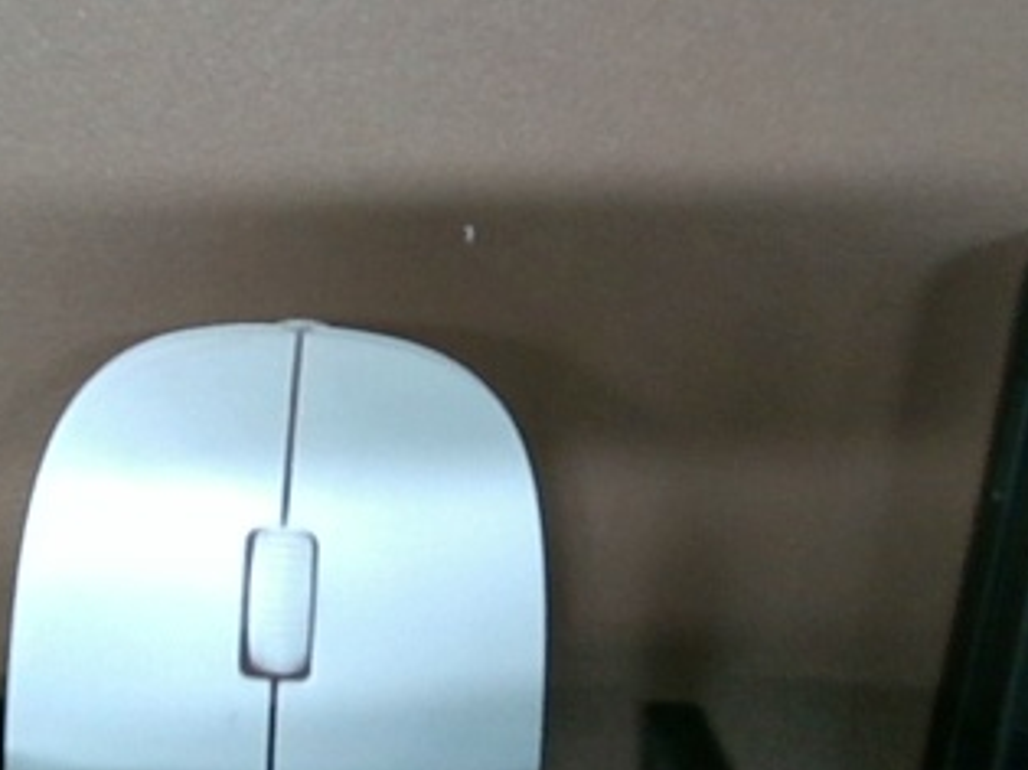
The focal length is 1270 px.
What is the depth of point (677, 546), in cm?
15.3
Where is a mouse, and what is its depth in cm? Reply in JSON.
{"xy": [275, 699], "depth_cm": 13.5}
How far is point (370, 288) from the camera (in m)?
0.147
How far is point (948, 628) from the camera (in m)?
0.155
